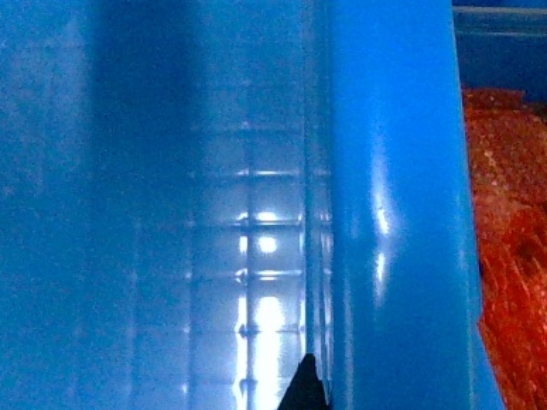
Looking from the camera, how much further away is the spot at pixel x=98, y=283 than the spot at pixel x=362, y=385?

6.4 in

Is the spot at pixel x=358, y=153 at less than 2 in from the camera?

no

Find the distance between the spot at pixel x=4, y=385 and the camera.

8.5 in

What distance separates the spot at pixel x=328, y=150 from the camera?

2.9 in

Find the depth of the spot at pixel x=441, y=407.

2.5 in

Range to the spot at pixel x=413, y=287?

2.6 in

